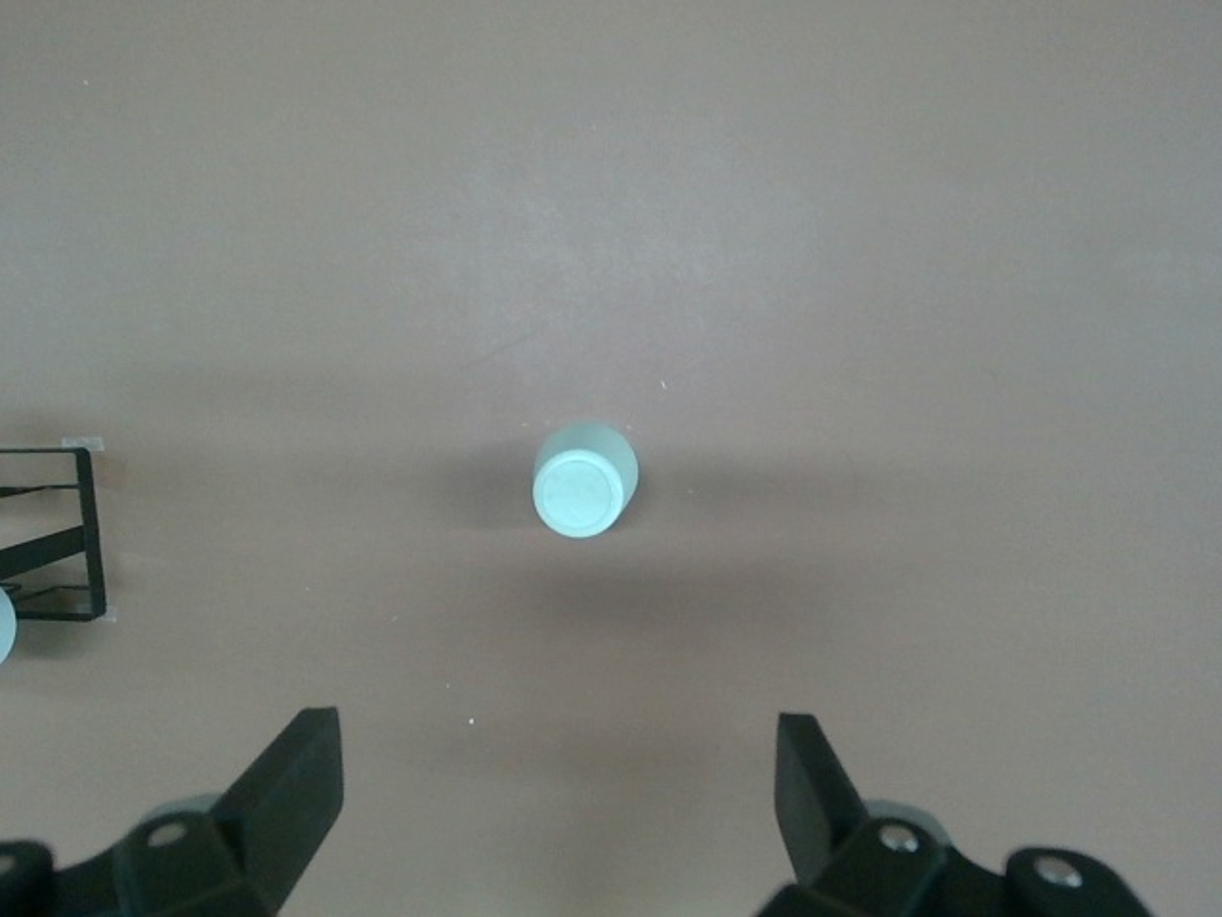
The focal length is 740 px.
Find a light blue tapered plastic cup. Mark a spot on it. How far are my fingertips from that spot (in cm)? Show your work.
Where the fingertips would meet: pixel (567, 730), depth ~ 16.4 cm
Light blue tapered plastic cup: pixel (587, 472), depth ~ 45.9 cm
Forward = object depth - fingertip depth = 45.9 - 16.4 = 29.5 cm
Right of the fingertips ~ -0.7 cm
Down from the fingertips ~ -5.3 cm
Distance = sqrt(forward**2 + right**2 + down**2) = sqrt(29.5**2 + (-0.7)**2 + (-5.3)**2) = 30.0 cm
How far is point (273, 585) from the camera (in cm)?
56.1
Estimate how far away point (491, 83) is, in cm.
50.3
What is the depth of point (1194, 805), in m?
0.58
